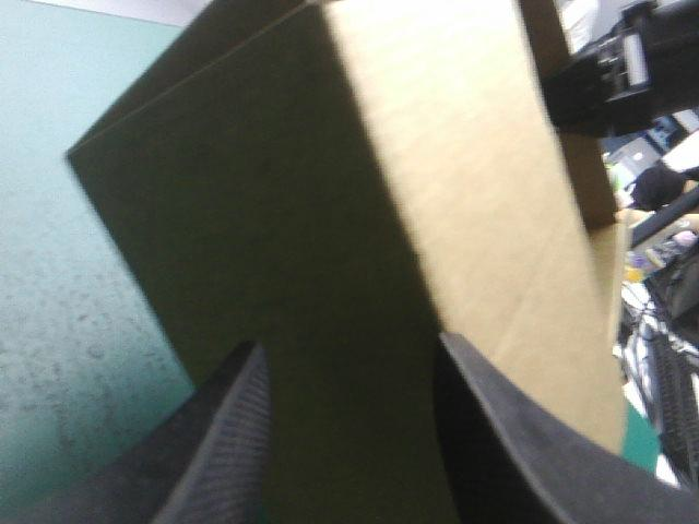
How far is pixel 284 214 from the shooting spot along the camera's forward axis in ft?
0.417

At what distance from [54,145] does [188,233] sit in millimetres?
326

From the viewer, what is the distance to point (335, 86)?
0.355 feet

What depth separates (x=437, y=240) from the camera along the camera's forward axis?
124 millimetres

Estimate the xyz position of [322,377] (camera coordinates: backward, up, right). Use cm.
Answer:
(-14.2, -3.7, -0.6)

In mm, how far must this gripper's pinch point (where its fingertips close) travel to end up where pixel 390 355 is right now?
13

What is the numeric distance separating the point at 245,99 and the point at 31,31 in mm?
480

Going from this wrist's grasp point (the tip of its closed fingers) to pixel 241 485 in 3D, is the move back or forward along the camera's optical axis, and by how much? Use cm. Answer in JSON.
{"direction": "back", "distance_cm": 2.7}

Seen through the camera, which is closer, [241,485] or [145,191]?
[241,485]

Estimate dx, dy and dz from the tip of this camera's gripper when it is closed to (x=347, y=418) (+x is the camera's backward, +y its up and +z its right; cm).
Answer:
(-2.3, -1.7, -0.1)

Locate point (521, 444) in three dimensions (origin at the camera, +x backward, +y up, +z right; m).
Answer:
(-0.075, -0.029, 0.024)

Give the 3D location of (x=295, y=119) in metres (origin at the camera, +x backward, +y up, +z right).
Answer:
(-0.115, 0.025, -0.011)

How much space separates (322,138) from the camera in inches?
4.50

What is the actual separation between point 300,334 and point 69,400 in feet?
0.748

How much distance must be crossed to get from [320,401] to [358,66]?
0.288 feet

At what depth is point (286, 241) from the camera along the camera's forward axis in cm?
13.0

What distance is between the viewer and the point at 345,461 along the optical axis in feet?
0.494

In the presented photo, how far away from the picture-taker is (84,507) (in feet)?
0.205

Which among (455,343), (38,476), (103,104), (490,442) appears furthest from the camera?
(103,104)

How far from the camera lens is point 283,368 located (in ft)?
0.485

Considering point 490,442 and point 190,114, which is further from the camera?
point 190,114

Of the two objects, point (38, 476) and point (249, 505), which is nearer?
point (249, 505)

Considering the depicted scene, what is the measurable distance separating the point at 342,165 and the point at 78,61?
0.480 metres

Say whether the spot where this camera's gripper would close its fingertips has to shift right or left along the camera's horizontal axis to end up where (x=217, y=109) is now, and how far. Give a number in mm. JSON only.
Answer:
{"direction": "left", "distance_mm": 31}

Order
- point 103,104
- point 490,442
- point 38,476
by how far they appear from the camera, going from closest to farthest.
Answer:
1. point 490,442
2. point 38,476
3. point 103,104

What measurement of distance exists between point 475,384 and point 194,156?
0.278 feet

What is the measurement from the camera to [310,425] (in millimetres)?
152
